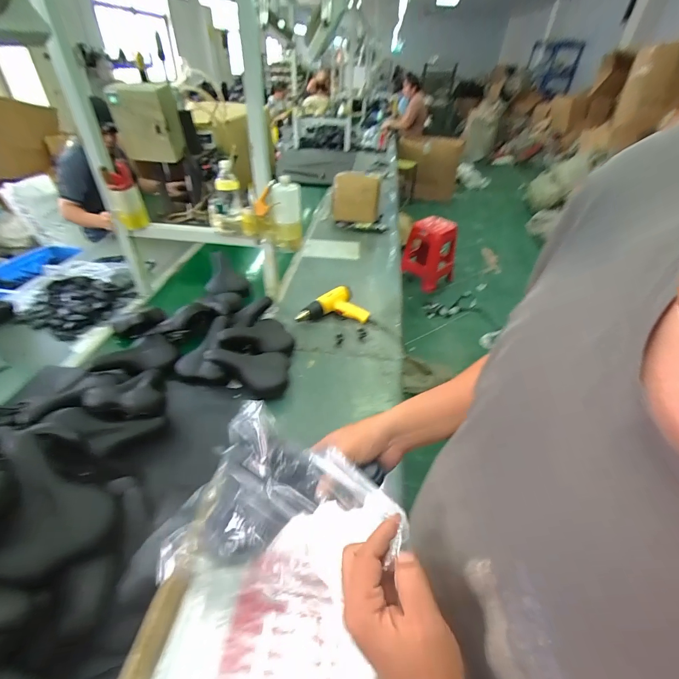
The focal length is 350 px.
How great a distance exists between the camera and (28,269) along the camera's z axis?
1947 mm

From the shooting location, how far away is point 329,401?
3.566 feet

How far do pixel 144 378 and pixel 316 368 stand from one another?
520 millimetres

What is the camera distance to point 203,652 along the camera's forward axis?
0.48 meters

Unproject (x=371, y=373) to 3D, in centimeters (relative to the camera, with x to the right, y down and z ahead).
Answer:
(10.8, 11.5, 116.9)

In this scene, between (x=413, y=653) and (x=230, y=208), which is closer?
(x=413, y=653)

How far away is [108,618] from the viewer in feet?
1.91

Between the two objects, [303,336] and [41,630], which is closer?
[41,630]

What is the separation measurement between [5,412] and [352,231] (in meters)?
1.84

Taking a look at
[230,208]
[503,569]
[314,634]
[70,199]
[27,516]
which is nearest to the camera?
[503,569]

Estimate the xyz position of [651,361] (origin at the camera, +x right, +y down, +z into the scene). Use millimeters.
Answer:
(158, 11, 176)

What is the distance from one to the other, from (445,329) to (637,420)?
8.721 ft

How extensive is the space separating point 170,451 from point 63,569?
12.14 inches

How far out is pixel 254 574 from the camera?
54.9 centimetres

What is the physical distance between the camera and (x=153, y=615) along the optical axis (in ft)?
1.54

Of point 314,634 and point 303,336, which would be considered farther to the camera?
point 303,336

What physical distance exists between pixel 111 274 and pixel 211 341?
2.358ft

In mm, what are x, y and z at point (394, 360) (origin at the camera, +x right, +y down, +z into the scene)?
(193, 72, 1221)

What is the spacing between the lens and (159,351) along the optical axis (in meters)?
1.16

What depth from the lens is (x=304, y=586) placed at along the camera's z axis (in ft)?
1.79

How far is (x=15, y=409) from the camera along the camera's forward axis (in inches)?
36.28

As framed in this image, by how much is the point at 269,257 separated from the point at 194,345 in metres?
0.45

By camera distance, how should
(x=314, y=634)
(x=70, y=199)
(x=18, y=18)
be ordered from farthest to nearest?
(x=70, y=199) → (x=18, y=18) → (x=314, y=634)
